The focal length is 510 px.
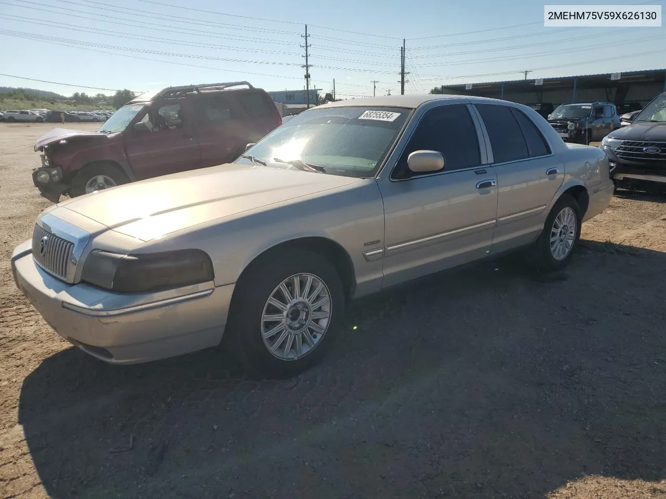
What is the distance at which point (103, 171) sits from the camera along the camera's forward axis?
8.07m

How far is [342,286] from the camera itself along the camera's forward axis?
11.0 feet

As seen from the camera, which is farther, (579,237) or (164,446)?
(579,237)

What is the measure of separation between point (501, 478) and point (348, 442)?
0.75 meters

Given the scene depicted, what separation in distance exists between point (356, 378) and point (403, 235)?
1040mm

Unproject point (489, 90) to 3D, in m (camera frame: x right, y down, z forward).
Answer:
(13.46, -13.69, 44.06)

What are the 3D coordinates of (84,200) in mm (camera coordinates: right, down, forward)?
(-1679, -332, 3463)

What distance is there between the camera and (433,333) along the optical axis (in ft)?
12.6

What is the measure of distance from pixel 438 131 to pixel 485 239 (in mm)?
985

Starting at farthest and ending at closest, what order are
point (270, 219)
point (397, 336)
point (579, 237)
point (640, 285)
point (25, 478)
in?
point (579, 237) > point (640, 285) > point (397, 336) > point (270, 219) > point (25, 478)

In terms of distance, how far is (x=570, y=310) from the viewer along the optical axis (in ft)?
14.0

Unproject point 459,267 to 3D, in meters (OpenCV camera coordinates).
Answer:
(1.03, 0.15, 4.18)

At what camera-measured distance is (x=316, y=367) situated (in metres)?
3.35

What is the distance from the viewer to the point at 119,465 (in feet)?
8.05

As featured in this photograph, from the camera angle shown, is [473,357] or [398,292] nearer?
[473,357]

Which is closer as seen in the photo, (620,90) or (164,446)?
(164,446)

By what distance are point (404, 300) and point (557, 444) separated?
1979mm

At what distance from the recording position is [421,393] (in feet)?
10.0

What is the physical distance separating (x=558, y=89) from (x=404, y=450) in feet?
156

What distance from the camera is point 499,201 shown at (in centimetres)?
425

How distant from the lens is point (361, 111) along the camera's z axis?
163 inches

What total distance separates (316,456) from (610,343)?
7.91 ft

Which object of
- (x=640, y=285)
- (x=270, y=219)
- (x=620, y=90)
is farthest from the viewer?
(x=620, y=90)
